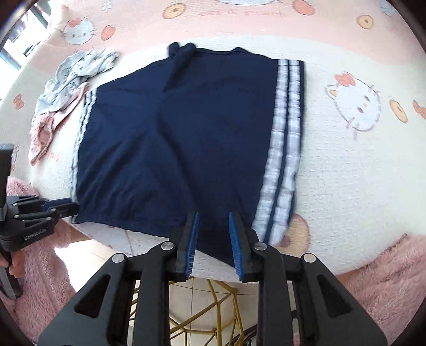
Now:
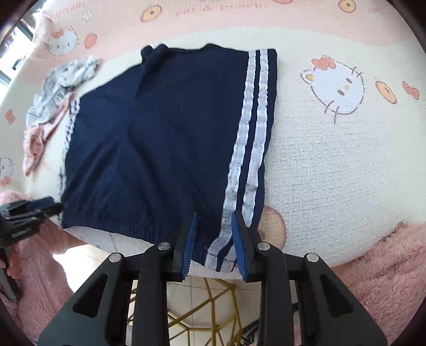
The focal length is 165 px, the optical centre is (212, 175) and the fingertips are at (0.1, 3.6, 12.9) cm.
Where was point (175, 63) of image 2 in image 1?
[204, 63]
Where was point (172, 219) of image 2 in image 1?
[203, 219]
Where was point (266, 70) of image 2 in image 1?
[297, 80]
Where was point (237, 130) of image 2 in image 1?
[270, 136]
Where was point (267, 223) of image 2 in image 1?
[293, 230]
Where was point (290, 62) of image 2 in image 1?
[315, 75]
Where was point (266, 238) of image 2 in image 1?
[291, 243]
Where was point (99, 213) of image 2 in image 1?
[121, 211]
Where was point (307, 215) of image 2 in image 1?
[328, 223]
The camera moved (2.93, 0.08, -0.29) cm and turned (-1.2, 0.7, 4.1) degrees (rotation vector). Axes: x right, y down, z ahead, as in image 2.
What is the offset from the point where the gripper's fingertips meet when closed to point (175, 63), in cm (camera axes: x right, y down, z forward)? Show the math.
In image 1: (204, 63)
Lens distortion: too large to triangulate
Estimated depth ≈ 20.8 cm
Right of the camera ≈ -5.7 cm
Down from the camera ≈ -17.4 cm
From the fingertips = (right, down, depth) - fingertips = (-5.7, -17.4, 20.8) - (0.1, 3.6, 12.9) = (-5.8, -21.0, 7.9) cm
Between the fingers? no
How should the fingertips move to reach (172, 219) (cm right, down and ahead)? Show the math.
In image 1: (203, 219)
Lens distortion: too large to triangulate
Estimated depth ≈ 15.2 cm
Right of the camera ≈ -3.9 cm
Down from the camera ≈ 4.3 cm
From the fingertips = (right, down, depth) - fingertips = (-3.9, 4.3, 15.2) - (0.1, 3.6, 12.9) = (-4.0, 0.7, 2.3) cm
Between the fingers? no
